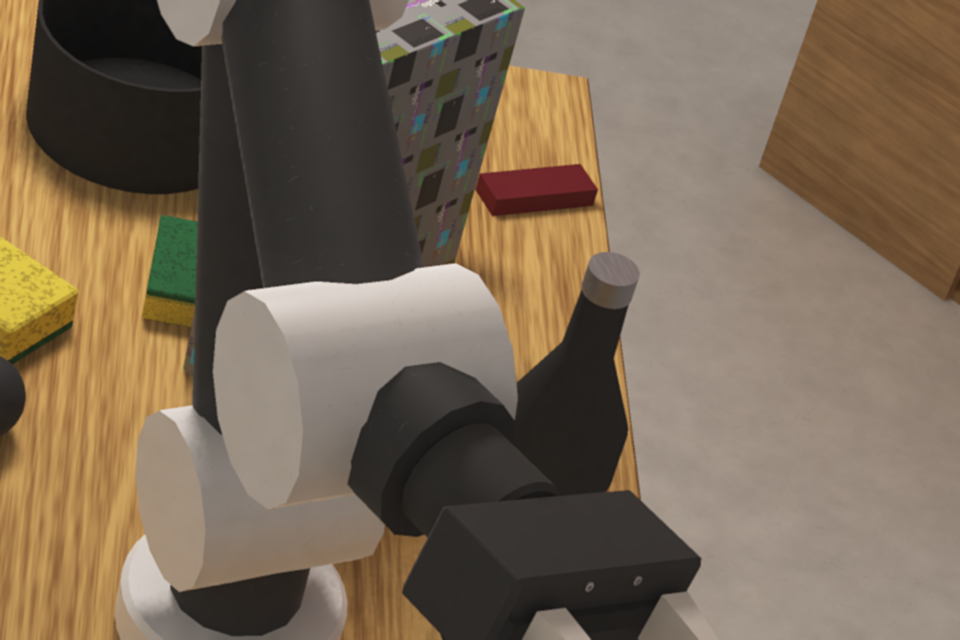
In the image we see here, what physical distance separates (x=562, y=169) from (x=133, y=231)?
1.135 ft

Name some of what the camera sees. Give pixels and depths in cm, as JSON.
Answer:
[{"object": "block", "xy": [536, 189], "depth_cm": 213.1}]

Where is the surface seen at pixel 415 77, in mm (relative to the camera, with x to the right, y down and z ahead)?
(-41, -155, 1802)

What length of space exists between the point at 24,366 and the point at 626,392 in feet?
1.392

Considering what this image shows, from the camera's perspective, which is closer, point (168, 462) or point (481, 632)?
point (481, 632)

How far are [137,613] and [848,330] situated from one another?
172.2 centimetres

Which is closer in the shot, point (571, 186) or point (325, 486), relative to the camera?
point (325, 486)

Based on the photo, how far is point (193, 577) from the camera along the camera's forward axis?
1619 millimetres

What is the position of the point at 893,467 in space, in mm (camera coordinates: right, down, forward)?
(455, 162, 3107)

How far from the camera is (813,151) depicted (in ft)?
11.218

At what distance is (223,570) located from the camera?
161.9 centimetres

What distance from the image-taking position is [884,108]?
3.321 m

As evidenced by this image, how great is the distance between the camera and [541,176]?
2.145 metres

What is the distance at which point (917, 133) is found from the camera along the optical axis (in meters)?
3.300

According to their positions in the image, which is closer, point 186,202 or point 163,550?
point 163,550

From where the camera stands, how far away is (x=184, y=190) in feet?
6.755

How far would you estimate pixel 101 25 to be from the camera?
2.136 metres

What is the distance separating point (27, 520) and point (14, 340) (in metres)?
0.146
